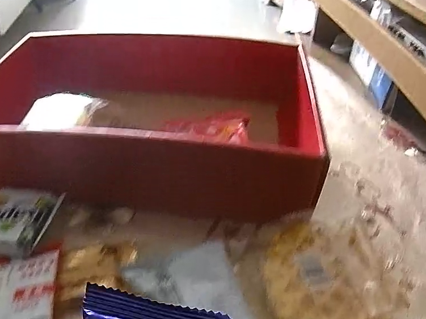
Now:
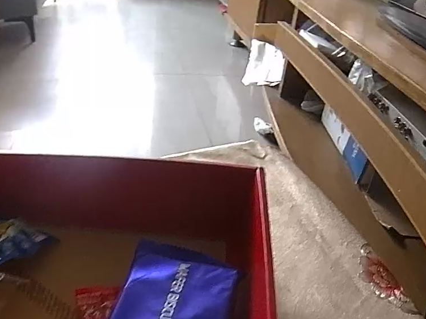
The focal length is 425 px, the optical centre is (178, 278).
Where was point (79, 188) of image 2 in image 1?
[163, 59]
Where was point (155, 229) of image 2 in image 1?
[221, 93]
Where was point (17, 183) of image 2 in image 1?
[113, 56]
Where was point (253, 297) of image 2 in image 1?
[302, 119]
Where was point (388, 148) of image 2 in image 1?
[405, 63]
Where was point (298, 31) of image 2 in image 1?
out of view
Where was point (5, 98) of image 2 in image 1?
hidden
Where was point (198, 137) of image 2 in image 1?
hidden
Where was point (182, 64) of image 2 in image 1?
[220, 19]
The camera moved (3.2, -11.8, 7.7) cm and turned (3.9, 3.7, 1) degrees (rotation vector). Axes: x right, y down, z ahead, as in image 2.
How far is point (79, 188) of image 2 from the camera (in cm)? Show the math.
In image 1: (163, 59)
Lens distortion: too large to triangulate
Depth ≈ 30.6 cm
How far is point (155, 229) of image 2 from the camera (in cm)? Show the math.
In image 1: (221, 93)
Lens distortion: too large to triangulate
Depth ≈ 32.7 cm
